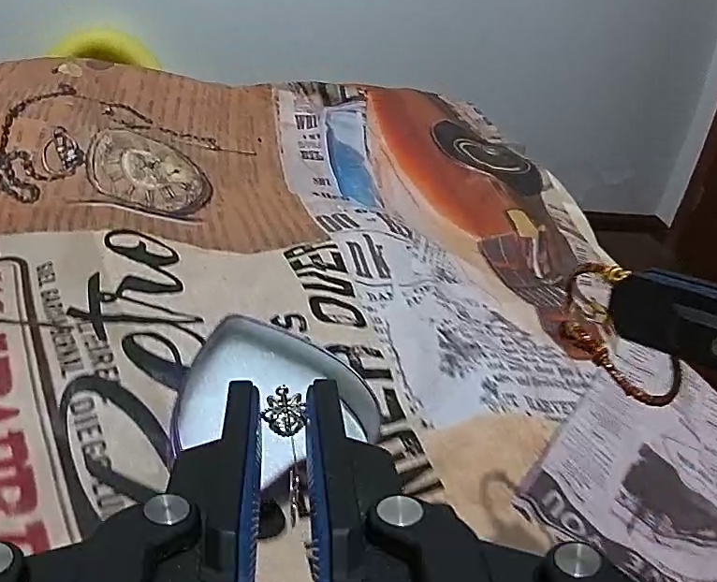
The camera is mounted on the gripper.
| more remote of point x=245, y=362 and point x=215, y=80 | point x=215, y=80 |
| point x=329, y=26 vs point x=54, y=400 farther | point x=329, y=26 |
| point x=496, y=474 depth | 28 cm |
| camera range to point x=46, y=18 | 109 cm |
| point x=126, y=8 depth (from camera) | 115 cm |
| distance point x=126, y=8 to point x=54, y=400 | 120 cm |
